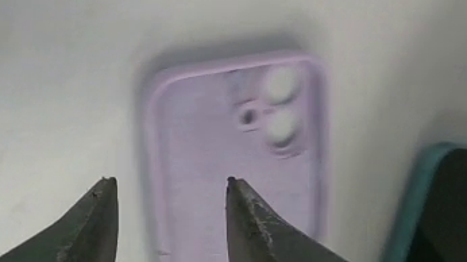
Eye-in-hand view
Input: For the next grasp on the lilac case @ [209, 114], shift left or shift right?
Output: Right
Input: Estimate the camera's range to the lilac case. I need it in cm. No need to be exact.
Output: 20 centimetres
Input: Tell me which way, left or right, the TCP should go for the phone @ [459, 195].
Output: Right
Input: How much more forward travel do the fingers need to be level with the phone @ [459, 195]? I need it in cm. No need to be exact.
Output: 5 centimetres
